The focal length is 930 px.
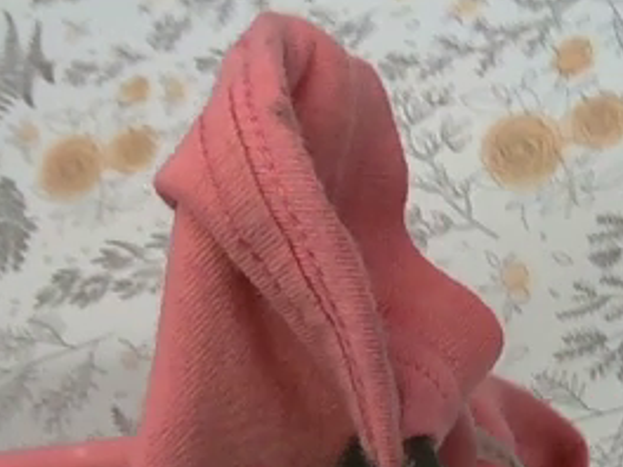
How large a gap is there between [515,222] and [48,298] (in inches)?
10.33

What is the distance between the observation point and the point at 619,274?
41.8cm

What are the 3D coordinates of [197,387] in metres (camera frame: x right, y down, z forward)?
(-0.017, 0.024, 0.143)

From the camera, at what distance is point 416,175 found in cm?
47.5

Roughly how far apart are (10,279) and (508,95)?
0.296 meters

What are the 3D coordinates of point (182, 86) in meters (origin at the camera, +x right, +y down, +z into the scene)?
(-0.072, -0.083, 0.550)

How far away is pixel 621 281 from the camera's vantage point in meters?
0.417

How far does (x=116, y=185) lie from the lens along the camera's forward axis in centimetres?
54.2

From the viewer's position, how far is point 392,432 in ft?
0.429

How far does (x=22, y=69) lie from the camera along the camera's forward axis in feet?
1.968

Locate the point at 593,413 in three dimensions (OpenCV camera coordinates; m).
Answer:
(0.126, 0.080, 0.400)

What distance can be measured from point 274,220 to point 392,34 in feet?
1.303

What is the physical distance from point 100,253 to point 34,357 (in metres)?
0.067

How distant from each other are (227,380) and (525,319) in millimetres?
306

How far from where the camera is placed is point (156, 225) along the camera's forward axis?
0.522m

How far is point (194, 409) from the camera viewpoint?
0.143 m

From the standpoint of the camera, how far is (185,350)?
14.5 centimetres
